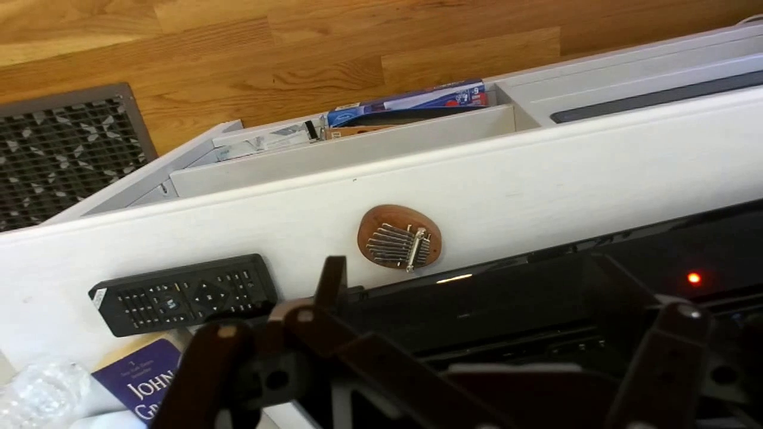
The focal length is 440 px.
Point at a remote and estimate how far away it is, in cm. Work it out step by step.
Location: (185, 292)
Endpoints: (99, 312), (272, 280)
Apparent span = √((272 − 99)² + (312 − 280)²) = 176 px
Physical span ≈ 16.0 cm
Distance from the camera = focal length × physical span / apparent span = 440 × 16.0 / 176 = 40.0 cm
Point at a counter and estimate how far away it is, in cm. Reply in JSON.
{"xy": [286, 221], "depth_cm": 37.4}
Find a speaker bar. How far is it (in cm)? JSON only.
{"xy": [506, 310], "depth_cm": 31.8}
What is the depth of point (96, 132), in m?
1.044
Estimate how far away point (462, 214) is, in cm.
35.8
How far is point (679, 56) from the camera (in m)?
0.705
